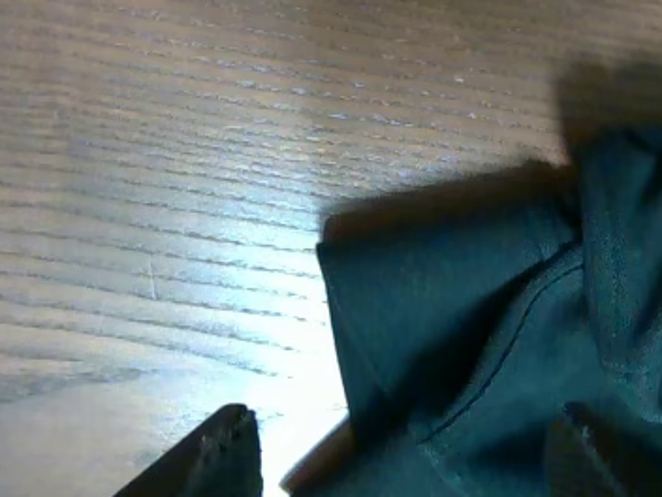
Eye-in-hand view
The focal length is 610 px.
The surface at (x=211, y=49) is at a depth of 0.173 m.
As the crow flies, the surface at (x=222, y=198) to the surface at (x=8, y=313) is 0.074 m.
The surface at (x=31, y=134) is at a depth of 0.182 m.
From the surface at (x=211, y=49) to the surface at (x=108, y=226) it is 0.060 m.
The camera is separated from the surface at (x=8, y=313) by 0.197 m.
